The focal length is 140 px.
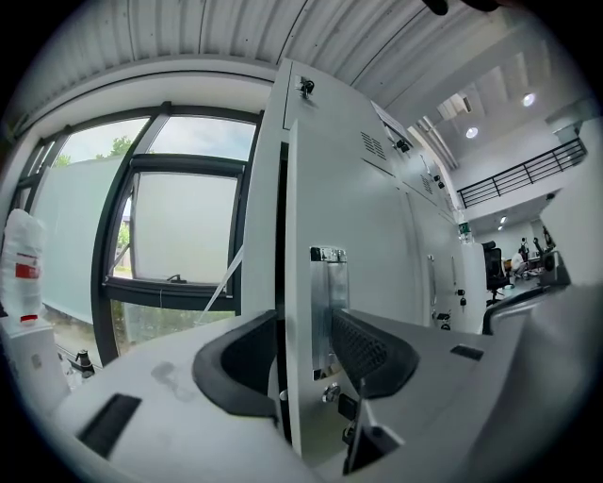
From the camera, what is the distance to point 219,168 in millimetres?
802

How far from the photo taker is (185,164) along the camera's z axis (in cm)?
70.2

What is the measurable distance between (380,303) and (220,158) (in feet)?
3.643

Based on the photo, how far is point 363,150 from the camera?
0.240 metres

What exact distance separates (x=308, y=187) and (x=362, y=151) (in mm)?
198

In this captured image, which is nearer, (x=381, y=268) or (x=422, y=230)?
(x=381, y=268)

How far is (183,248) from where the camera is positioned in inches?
29.78

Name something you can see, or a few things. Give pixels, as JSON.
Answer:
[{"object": "handle", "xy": [329, 292]}]

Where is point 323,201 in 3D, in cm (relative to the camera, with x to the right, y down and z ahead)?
(1.9, -3.7, 13.1)

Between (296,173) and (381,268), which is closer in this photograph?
(296,173)

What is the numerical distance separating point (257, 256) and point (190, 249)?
3.102 feet

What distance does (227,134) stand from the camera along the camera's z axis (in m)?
0.941

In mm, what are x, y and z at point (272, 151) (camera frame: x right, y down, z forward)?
(-37, -108, 154)

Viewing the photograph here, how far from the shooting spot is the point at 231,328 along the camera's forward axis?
0.062 metres

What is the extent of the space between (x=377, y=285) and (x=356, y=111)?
0.425 m

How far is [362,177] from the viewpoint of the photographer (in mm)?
167

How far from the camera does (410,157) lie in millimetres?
376

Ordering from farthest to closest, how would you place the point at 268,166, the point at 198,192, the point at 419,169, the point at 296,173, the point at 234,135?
the point at 234,135 → the point at 198,192 → the point at 419,169 → the point at 268,166 → the point at 296,173
